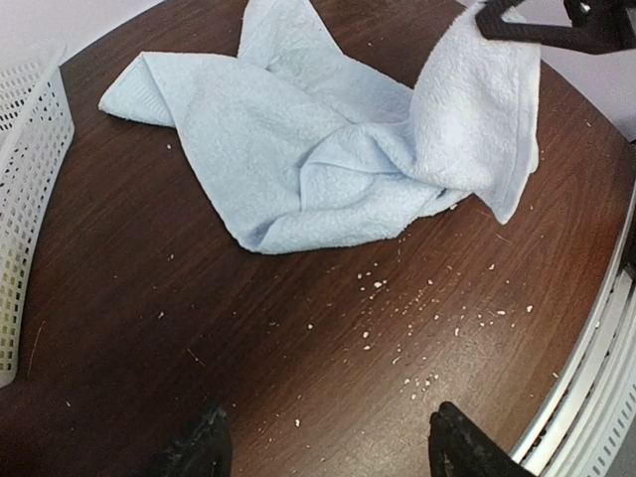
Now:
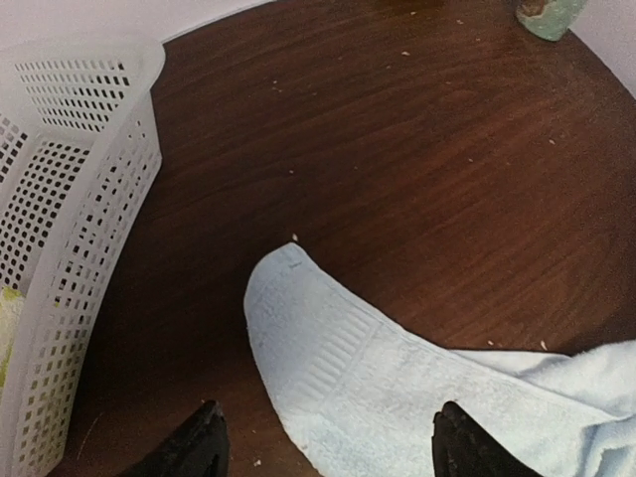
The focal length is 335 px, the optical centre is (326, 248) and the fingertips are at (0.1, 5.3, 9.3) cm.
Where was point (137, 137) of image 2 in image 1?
[52, 106]
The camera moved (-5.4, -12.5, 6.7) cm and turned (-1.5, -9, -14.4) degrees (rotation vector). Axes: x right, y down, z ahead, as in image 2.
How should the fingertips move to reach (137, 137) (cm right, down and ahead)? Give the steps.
In image 1: (52, 106)
Lens distortion: too large to triangulate
Depth by eye ≈ 18.6 cm
Right of the camera ≈ -12.2 cm
Down from the camera ≈ -7.2 cm
Offset = (right, down, depth) − fingertips = (-12.2, -7.2, 18.6) − (0.1, 5.3, 9.3) = (-12.3, -12.5, 9.3) cm
Between the fingers? no
